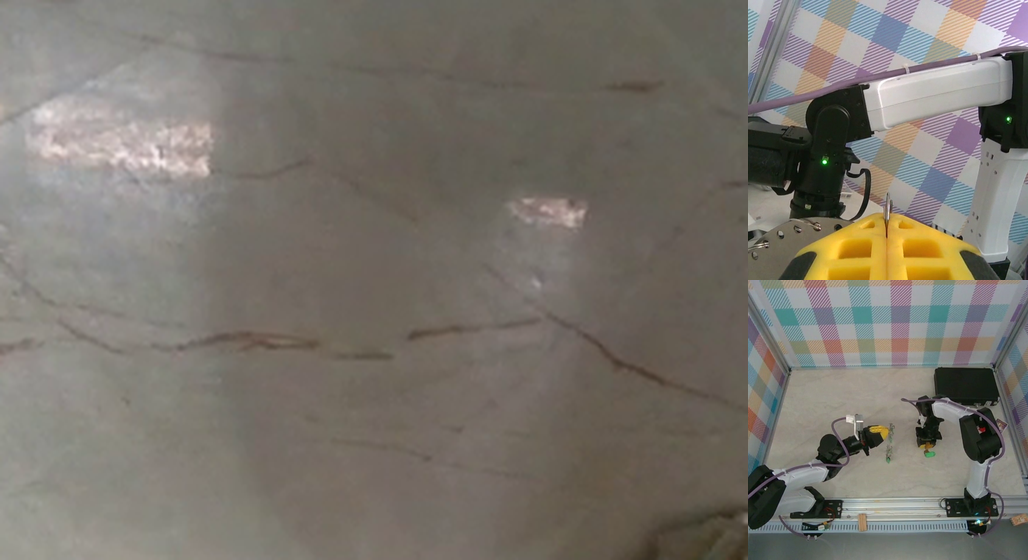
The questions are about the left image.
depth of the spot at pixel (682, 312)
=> 7.4 cm.
